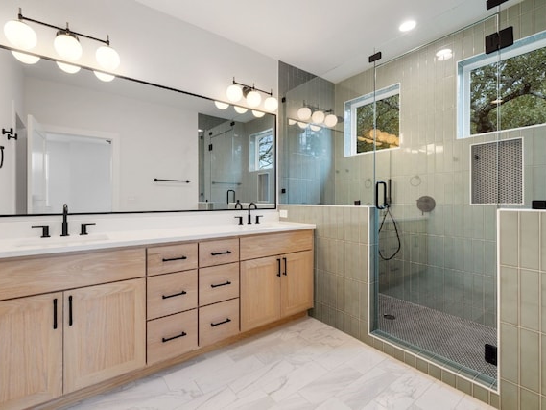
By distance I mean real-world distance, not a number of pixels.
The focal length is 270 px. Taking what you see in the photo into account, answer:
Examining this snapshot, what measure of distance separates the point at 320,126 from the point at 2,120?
2.72m

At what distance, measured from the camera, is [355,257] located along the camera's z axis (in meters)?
2.23

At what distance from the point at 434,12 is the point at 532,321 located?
7.92ft

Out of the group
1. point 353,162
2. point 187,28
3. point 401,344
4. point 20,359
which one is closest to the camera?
point 20,359

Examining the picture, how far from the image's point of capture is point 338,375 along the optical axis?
1.75 m

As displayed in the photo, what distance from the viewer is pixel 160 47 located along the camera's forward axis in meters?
2.21

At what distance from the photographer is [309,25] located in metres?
2.45

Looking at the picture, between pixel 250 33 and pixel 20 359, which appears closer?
pixel 20 359

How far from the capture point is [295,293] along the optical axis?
2393 millimetres

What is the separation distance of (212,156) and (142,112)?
26.2 inches

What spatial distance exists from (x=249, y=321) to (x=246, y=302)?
0.49ft

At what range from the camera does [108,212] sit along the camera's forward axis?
192 cm

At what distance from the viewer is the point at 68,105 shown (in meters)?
1.81

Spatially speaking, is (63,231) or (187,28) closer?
(63,231)

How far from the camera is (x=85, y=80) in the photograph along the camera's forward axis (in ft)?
6.12

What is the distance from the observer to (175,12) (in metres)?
2.22

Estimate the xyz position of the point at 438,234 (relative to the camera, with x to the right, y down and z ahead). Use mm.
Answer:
(1533, 278, 2556)

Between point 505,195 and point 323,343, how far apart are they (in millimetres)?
1813

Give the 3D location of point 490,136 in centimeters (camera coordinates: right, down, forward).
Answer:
(171, -53, 217)

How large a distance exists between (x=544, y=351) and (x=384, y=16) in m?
2.59

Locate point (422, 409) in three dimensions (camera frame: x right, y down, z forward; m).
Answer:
(0.80, 1.10, 1.47)

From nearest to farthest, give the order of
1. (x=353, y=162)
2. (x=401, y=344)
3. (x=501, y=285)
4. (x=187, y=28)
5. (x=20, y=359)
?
(x=20, y=359), (x=501, y=285), (x=401, y=344), (x=187, y=28), (x=353, y=162)

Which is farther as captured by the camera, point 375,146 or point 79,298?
point 375,146
